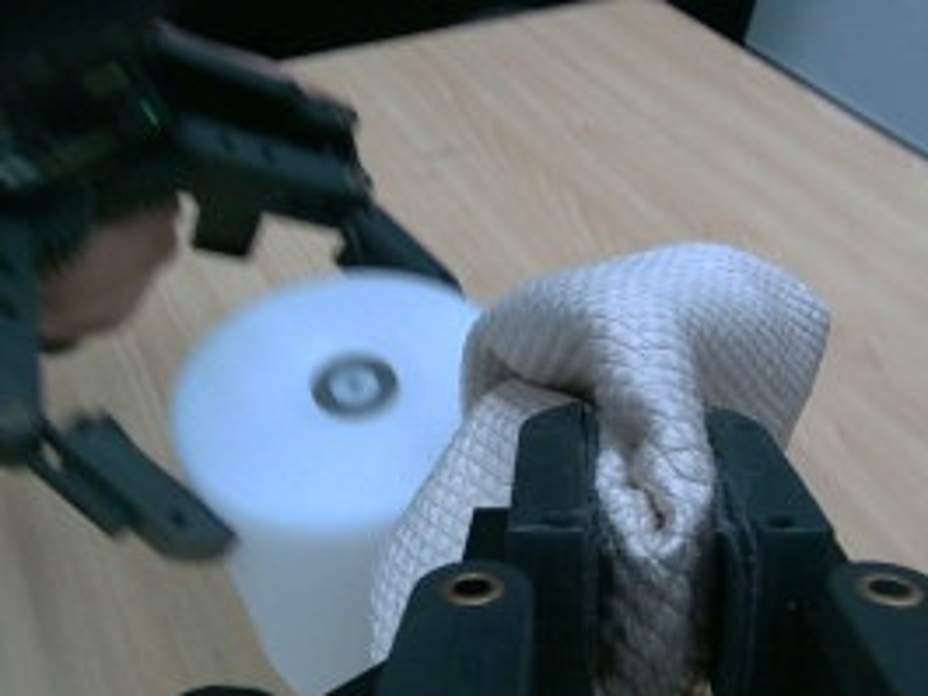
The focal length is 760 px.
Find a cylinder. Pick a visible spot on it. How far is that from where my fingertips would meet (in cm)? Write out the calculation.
Where the fingertips would meet: at (632, 477), depth ≈ 11.2 cm
Cylinder: at (309, 466), depth ≈ 16.1 cm
Forward = object depth - fingertip depth = 16.1 - 11.2 = 4.9 cm
Right of the fingertips ≈ -6.4 cm
Down from the fingertips ≈ 0.1 cm
Straight-line distance = sqrt(forward^2 + right^2 + down^2) = sqrt(4.9^2 + (-6.4)^2 + 0.1^2) = 8.1 cm
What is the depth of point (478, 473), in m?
0.110
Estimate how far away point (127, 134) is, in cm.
17.1
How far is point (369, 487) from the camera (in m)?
0.159
